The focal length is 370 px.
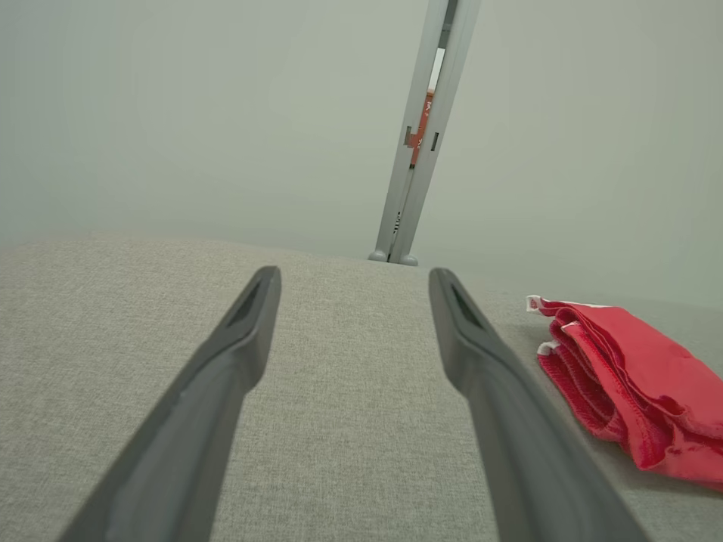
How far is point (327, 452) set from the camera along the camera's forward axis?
0.224m

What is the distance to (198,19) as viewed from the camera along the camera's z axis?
22.21 inches

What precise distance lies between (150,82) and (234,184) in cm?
22.3

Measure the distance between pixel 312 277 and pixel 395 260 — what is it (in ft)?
1.427

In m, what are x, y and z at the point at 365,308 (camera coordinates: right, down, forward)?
(0.004, 0.036, 0.360)

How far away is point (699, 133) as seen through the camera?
73.0 centimetres

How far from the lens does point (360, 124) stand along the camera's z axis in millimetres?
669

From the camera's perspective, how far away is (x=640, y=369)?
0.893 ft

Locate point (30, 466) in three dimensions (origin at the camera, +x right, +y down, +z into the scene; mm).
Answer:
(-177, 106, 183)

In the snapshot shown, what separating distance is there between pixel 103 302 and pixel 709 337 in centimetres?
67.0

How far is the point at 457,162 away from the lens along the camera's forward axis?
71.6cm

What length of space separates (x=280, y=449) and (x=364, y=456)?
51 mm

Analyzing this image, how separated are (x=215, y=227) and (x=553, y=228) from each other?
713 mm

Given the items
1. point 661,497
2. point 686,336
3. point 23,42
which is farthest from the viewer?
point 23,42

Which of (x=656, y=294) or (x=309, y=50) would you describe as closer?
(x=309, y=50)

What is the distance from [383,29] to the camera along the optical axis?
599mm

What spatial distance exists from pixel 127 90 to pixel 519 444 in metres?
0.776

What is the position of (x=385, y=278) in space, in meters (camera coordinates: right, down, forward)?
(0.028, 0.008, 0.433)

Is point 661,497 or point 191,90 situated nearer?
point 661,497

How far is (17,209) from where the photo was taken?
0.680m

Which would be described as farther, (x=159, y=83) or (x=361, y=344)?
(x=159, y=83)

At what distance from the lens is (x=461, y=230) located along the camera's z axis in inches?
31.05

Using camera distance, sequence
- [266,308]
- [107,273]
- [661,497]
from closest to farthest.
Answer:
1. [266,308]
2. [661,497]
3. [107,273]
